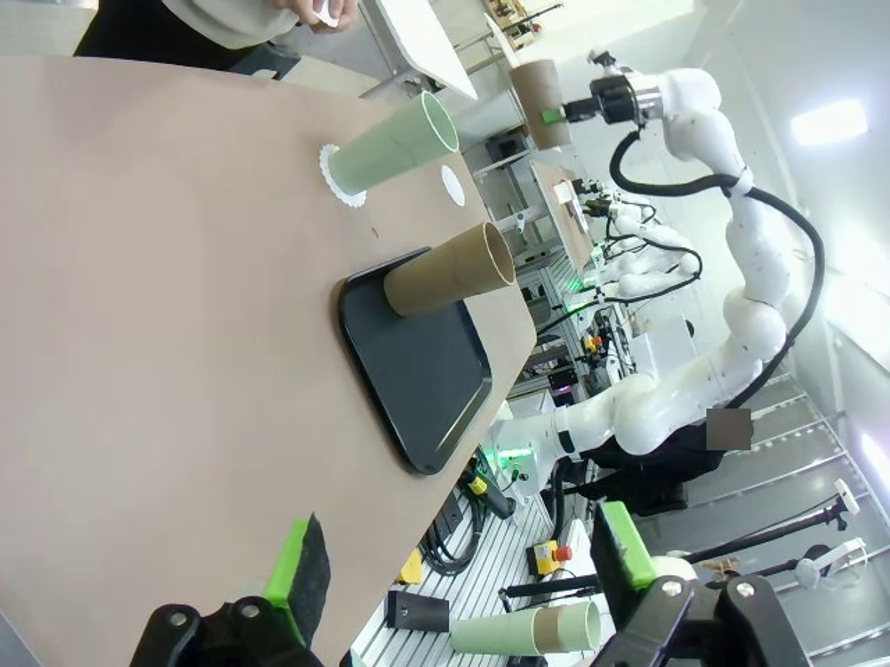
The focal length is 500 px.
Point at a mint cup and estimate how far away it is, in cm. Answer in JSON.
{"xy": [419, 135], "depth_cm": 57.7}
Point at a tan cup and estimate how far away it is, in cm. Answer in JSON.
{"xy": [470, 264], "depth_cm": 59.3}
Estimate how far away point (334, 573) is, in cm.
42.6
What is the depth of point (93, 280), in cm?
30.5
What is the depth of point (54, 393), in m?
0.257
